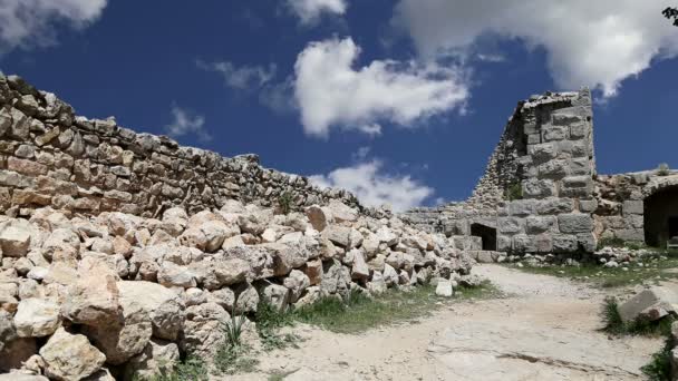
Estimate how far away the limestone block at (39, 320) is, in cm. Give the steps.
Endpoints: (12, 318), (60, 318)
Real span ≈ 30.0 cm
Span in the image = 60 − 12 = 48 px
Focal length ≈ 520 px
Depth = focal length × real span ÷ span in the image = 520 × 30.0 ÷ 48 = 325.0 cm
